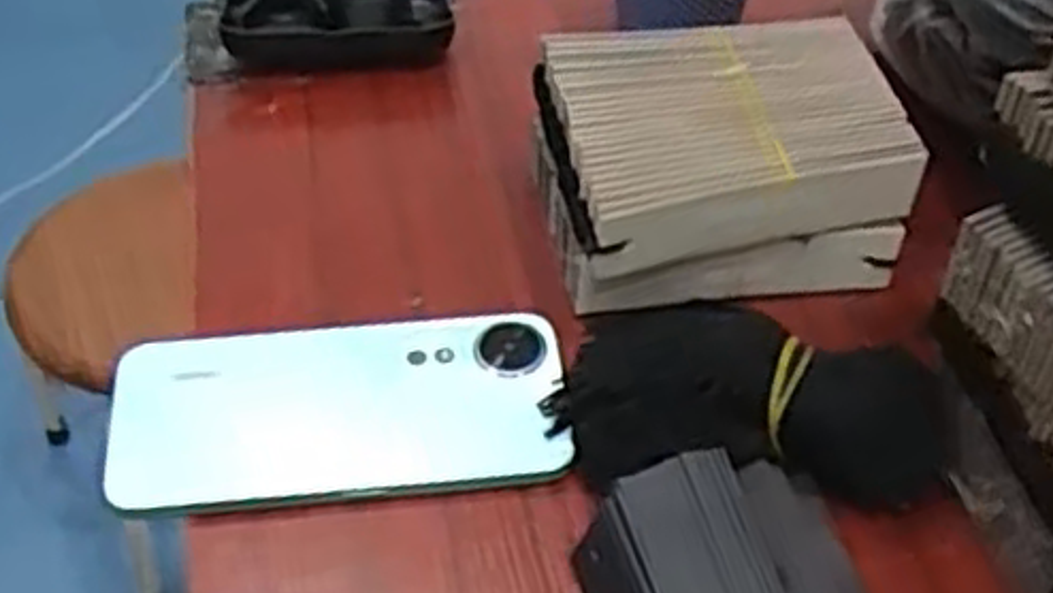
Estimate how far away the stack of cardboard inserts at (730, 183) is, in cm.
52.1
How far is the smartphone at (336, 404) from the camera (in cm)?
46.9
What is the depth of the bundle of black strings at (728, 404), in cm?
44.2
